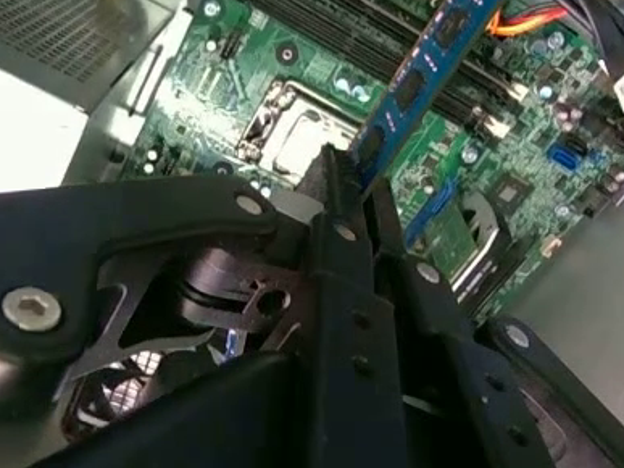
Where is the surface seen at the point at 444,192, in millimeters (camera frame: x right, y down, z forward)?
(72, -22, 348)

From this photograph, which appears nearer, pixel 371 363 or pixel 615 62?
pixel 371 363

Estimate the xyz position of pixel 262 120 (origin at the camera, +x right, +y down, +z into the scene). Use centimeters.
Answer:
(-2.6, -6.0, 33.8)

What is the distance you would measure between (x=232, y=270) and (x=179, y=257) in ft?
0.03

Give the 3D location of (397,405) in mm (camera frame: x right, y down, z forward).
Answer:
(11, 22, 83)

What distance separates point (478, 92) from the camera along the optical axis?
12.95 inches

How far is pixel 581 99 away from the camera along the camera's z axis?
0.34 meters

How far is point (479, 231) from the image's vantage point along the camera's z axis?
312 millimetres

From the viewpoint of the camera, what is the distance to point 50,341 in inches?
2.78

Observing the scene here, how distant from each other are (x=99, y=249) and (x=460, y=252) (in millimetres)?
246

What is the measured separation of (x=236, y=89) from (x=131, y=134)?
66mm

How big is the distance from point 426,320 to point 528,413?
0.99 inches

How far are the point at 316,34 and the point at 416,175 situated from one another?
0.10 meters

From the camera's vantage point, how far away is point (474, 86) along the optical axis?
32.7cm

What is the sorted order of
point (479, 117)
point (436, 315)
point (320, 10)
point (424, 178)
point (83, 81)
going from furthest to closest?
point (424, 178), point (479, 117), point (320, 10), point (83, 81), point (436, 315)

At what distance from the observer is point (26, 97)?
0.19 m

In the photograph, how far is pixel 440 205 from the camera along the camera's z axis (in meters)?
0.35

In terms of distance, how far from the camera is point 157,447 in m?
0.07

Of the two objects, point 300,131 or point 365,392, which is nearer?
point 365,392

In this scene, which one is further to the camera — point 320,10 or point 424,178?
point 424,178

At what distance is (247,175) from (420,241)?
102mm

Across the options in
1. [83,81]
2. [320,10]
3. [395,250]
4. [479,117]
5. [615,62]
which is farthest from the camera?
[479,117]

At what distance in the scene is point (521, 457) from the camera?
83 millimetres
